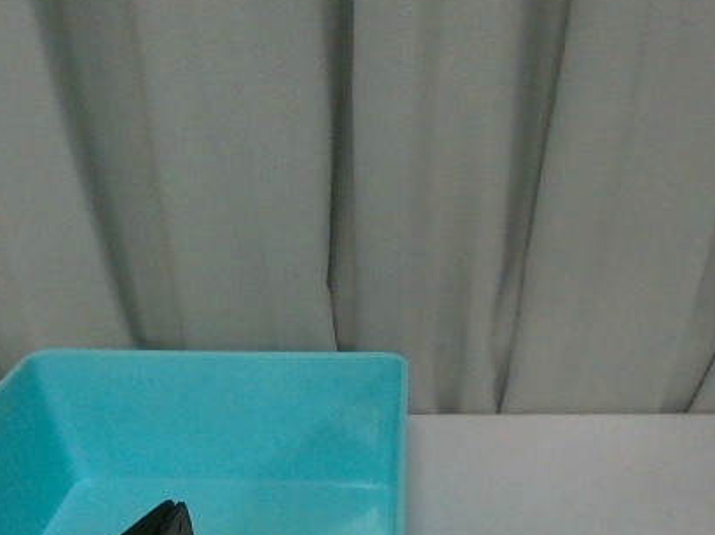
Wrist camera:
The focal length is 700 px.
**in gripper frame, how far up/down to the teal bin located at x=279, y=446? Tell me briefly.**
You'd move 21.3 centimeters down.

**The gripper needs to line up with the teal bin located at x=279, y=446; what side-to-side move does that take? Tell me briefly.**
Should be 8.7 centimeters left.

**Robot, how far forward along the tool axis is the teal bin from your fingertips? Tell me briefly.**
29.7 centimeters in the pointing direction.

